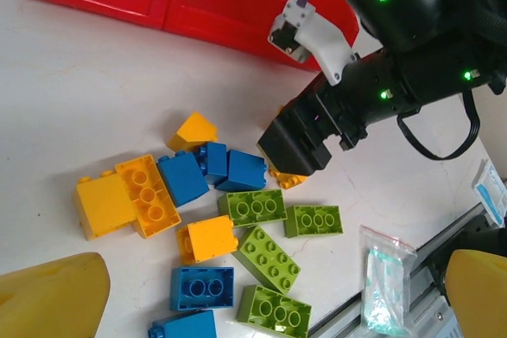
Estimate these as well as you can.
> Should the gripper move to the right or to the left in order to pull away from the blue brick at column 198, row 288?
right
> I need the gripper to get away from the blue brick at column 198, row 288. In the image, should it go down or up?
up
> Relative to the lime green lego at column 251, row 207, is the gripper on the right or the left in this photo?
right
